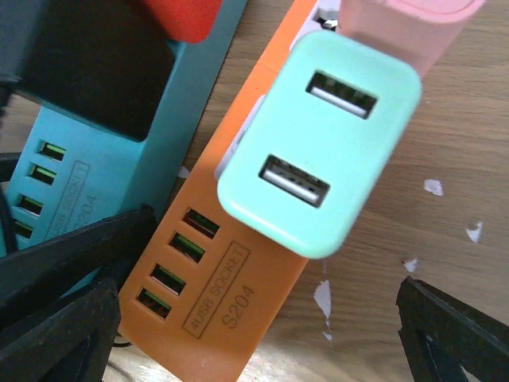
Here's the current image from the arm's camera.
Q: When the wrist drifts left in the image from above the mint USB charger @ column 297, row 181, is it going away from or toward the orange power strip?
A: toward
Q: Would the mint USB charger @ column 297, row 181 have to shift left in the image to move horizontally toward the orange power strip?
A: yes
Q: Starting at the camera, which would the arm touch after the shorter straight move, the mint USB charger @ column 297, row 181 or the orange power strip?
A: the mint USB charger
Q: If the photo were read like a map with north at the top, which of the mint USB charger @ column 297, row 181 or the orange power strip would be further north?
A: the mint USB charger
